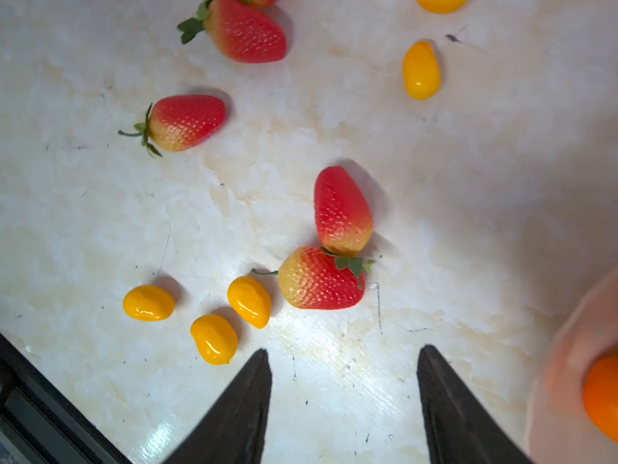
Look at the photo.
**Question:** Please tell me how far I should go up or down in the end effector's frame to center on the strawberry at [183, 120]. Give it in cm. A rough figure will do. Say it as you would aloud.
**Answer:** Up five centimetres

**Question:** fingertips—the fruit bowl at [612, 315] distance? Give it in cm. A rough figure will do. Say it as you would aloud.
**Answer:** Sixteen centimetres

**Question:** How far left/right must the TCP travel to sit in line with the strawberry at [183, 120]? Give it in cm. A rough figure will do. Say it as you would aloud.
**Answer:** Left twelve centimetres

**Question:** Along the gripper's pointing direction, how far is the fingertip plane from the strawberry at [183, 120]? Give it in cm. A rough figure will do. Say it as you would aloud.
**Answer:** Fifteen centimetres

